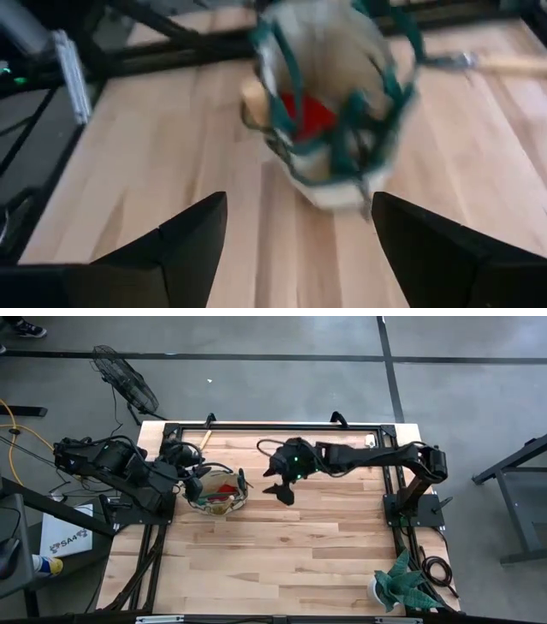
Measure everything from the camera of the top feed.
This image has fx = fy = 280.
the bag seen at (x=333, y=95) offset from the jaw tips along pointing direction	265 millimeters
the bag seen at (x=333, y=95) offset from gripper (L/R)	60 millimeters right
